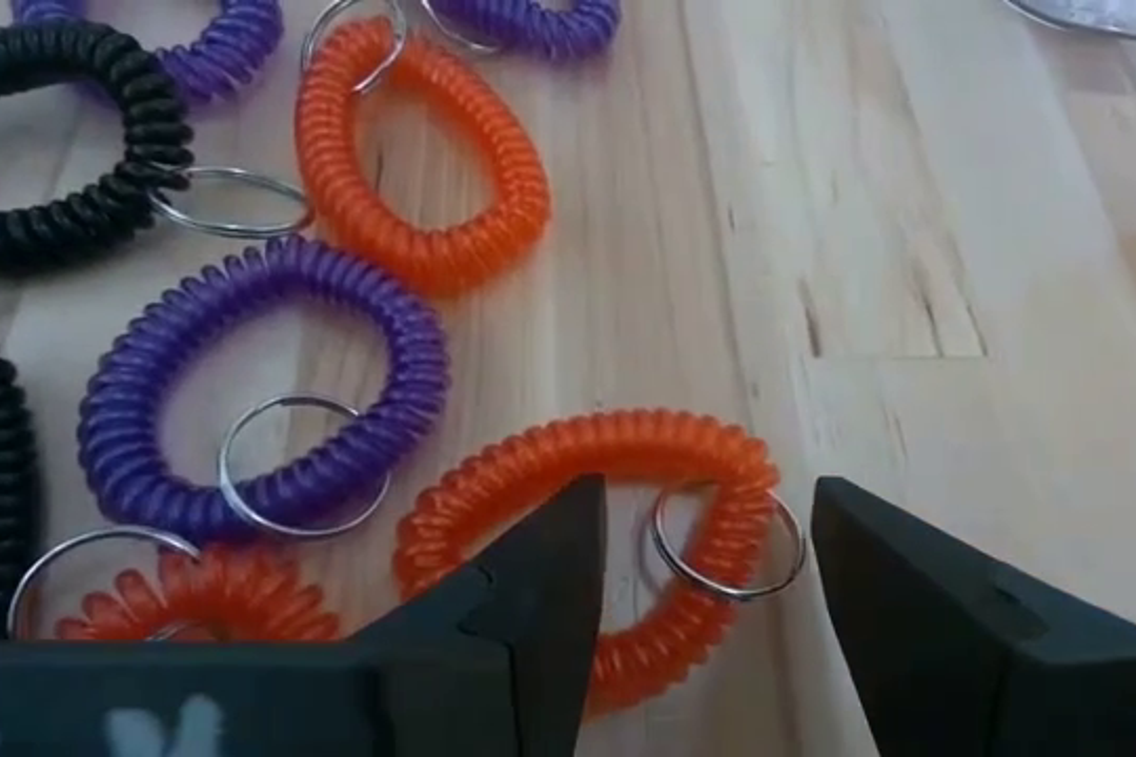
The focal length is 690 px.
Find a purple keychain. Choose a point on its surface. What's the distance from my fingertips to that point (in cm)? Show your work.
Where the fingertips would meet: at (708, 500), depth ≈ 10.9 cm
Purple keychain: at (297, 270), depth ≈ 11.5 cm
Forward = object depth - fingertip depth = 11.5 - 10.9 = 0.6 cm
Right of the fingertips ≈ -6.9 cm
Down from the fingertips ≈ -3.8 cm
Distance = √(forward² + right² + down²) = √(0.6² + (-6.9)² + (-3.8)²) = 7.9 cm
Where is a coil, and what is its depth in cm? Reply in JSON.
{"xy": [653, 444], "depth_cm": 11.2}
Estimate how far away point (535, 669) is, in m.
0.065
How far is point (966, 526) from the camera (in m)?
0.123
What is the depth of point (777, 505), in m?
0.118
